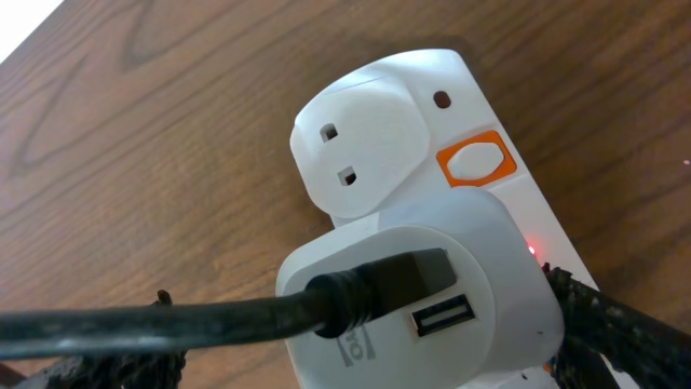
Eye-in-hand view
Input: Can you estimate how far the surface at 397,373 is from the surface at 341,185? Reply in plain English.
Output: Between the surface at 341,185 and the surface at 397,373, the distance is 2.5 inches.
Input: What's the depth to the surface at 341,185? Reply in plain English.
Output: In camera coordinates, the surface at 341,185 has a depth of 4.8 inches.
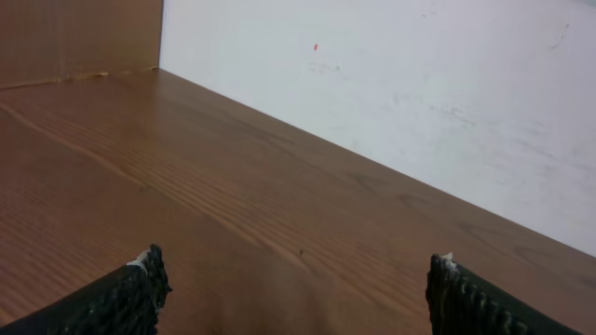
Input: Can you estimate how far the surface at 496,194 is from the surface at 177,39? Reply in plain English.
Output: Between the surface at 177,39 and the surface at 496,194, the distance is 28.8 inches.
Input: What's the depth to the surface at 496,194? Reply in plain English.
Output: In camera coordinates, the surface at 496,194 has a depth of 22.4 inches.
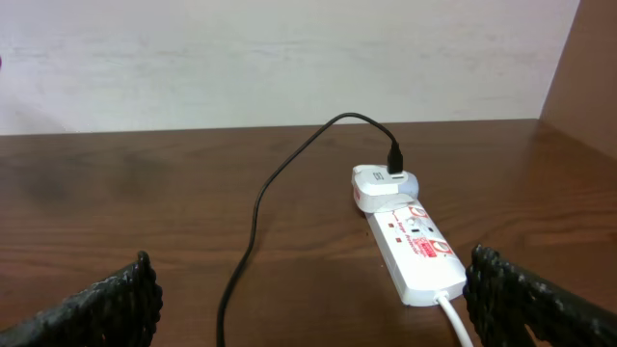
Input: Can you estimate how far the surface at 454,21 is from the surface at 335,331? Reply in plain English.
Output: Between the surface at 335,331 and the surface at 454,21, the distance is 21.7 inches.
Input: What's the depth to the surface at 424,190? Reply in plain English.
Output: In camera coordinates, the surface at 424,190 has a depth of 17.2 inches.
